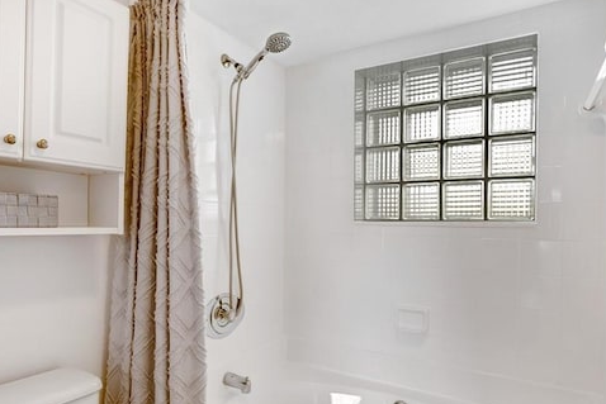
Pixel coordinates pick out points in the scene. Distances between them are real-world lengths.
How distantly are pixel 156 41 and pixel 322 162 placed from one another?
3.68 feet

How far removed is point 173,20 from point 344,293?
1.51 metres

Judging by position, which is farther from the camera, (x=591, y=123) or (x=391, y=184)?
(x=391, y=184)

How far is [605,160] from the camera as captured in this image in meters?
1.69

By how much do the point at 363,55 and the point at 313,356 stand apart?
65.2 inches

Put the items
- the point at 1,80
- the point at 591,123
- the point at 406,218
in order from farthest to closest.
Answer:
the point at 406,218
the point at 591,123
the point at 1,80

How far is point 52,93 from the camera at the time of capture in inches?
44.9

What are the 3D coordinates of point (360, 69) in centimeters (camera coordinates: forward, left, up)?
(222, -30, 70)

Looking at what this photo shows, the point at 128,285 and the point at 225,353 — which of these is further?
the point at 225,353

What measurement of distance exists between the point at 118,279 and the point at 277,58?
4.85 feet

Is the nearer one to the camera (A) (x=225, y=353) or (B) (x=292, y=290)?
(A) (x=225, y=353)

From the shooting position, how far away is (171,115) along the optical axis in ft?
4.48

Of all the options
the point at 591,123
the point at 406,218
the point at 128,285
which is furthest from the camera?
the point at 406,218

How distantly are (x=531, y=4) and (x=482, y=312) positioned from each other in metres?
1.35

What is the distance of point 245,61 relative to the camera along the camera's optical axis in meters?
2.13

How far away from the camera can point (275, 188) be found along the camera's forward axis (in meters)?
2.31

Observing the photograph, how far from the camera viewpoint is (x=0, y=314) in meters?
1.15

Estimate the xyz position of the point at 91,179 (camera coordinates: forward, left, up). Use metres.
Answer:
(1.40, 0.75, 0.08)

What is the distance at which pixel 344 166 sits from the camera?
2237mm

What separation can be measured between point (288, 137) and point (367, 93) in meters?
0.50

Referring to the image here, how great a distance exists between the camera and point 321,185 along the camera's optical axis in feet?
7.49

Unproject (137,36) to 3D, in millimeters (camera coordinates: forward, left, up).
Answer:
(1477, 604, 601)

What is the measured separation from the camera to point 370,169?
222 cm
